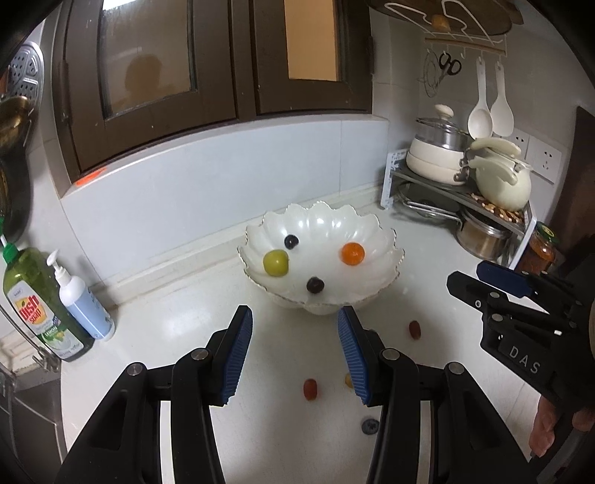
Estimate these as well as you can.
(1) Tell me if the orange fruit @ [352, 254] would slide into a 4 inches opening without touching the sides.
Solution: Yes
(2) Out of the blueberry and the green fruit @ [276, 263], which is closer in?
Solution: The blueberry
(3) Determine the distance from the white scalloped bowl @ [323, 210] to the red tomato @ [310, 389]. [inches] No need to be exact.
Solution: 14 inches
